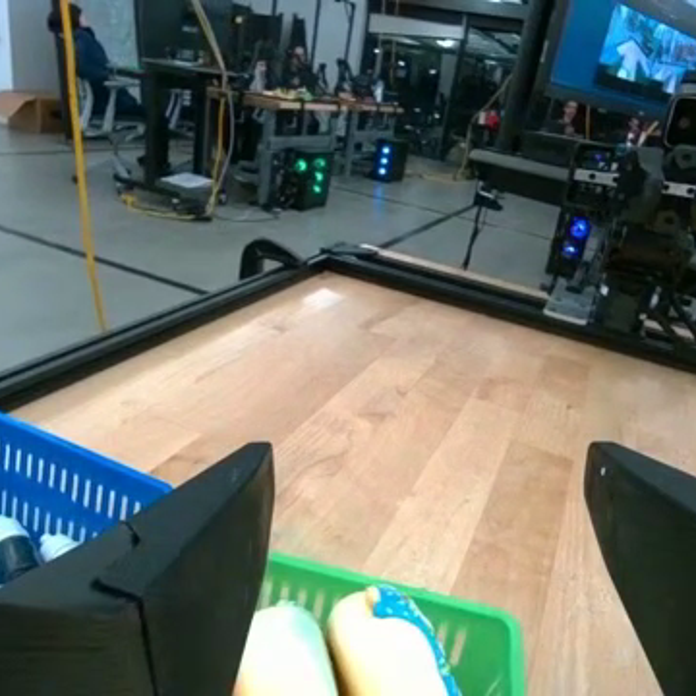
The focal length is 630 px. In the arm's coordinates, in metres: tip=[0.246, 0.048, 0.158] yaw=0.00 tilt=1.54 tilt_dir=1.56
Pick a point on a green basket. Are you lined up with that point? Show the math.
Green basket: at (395, 637)
Spot straight below the gripper: below the image
Offset right in the image ≈ 0.011 m
Offset up in the image ≈ 0.045 m
Image right, in the arm's axes = (cos(yaw), sin(yaw)) = (cos(0.00), sin(0.00)) = (1.000, 0.000)
Image up, in the arm's axes = (-sin(yaw), cos(yaw)) = (0.000, 1.000)
Move = offset right · image right + offset up · image up = 0.011 · (1.000, 0.000) + 0.045 · (0.000, 1.000) = (0.011, 0.045) m
New position = tip + move = (0.246, 0.048) + (0.011, 0.045) = (0.257, 0.093) m
Length of the move = √(0.011² + 0.045²) = 0.046 m
Lined up (within 0.02 m)? 0.046 ≥ 0.02, so no
